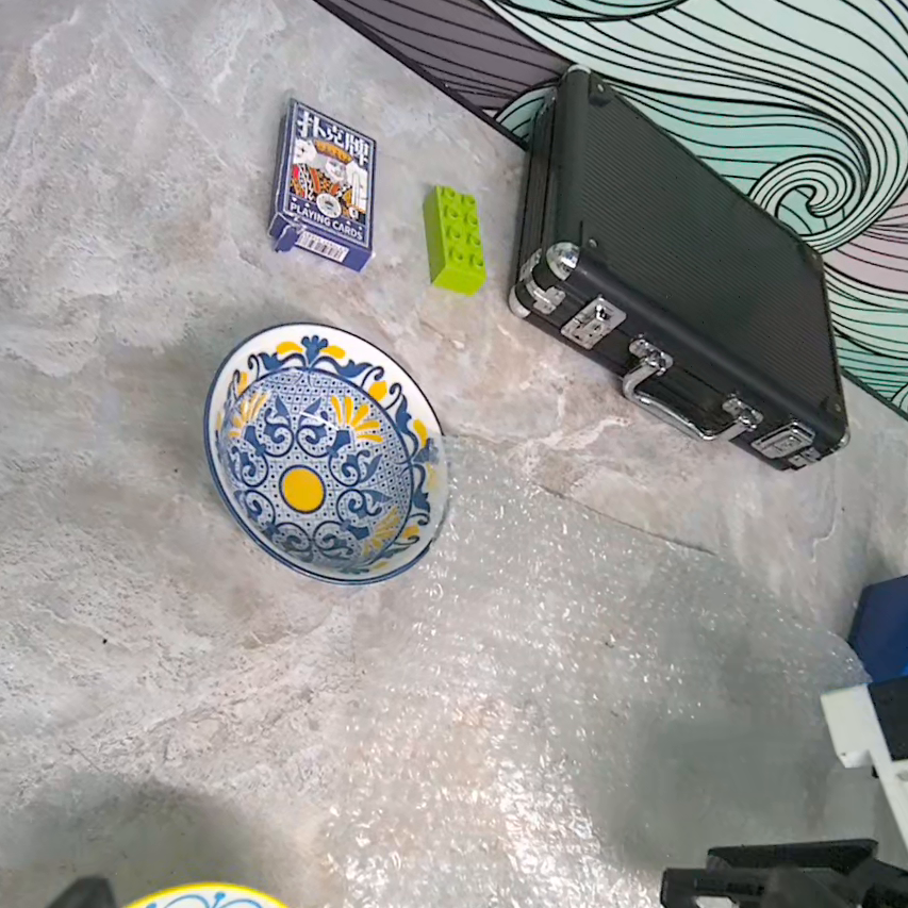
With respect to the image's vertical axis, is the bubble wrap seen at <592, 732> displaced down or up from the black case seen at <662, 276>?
down
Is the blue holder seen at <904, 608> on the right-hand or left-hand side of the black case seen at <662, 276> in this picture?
right
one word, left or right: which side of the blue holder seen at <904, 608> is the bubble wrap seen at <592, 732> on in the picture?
left
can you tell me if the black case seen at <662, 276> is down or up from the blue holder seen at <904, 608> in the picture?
up
